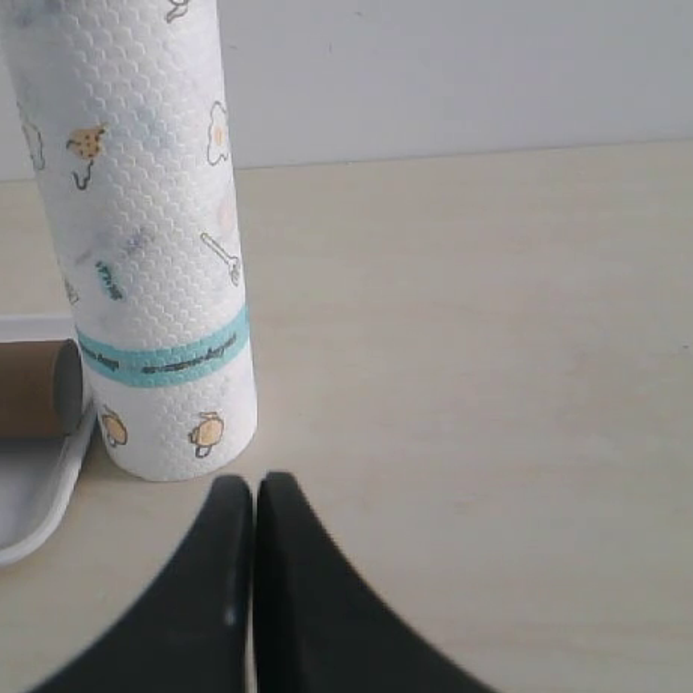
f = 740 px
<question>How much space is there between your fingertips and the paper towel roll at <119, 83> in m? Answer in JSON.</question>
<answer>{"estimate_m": 0.188}</answer>
